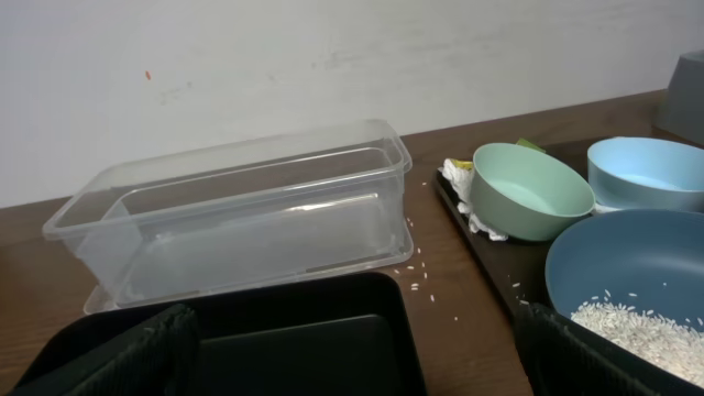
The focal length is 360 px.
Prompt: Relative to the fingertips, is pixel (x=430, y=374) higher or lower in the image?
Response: Lower.

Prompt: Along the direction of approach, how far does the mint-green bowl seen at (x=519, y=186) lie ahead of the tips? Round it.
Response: Approx. 29 centimeters.

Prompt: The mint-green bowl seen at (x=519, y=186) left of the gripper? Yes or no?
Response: No.

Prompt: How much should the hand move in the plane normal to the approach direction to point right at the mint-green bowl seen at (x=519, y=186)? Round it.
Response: Right 18 centimeters, down 9 centimeters.

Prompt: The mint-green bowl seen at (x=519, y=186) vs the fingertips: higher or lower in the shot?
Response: Higher.

